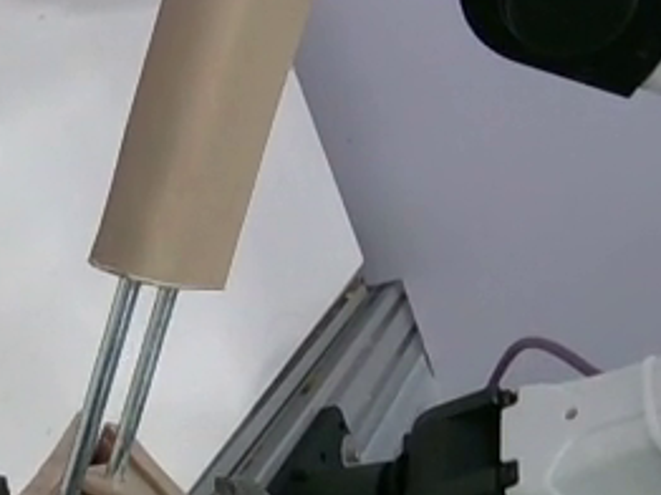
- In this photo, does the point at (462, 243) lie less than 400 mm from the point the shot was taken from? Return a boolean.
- false
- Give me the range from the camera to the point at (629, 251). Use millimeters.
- 769 mm
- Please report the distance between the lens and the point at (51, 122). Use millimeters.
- 460 mm
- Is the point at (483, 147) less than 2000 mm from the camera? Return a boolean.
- true
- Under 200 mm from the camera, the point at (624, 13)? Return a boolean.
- false
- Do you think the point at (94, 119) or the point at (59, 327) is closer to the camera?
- the point at (59, 327)
